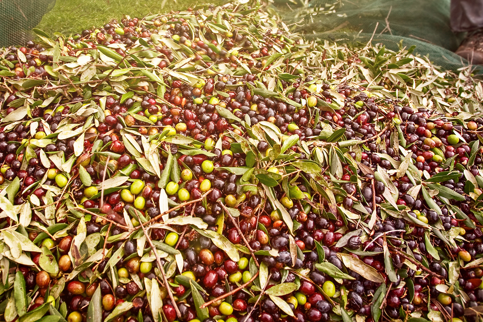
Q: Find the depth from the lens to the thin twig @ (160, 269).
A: 0.429 meters
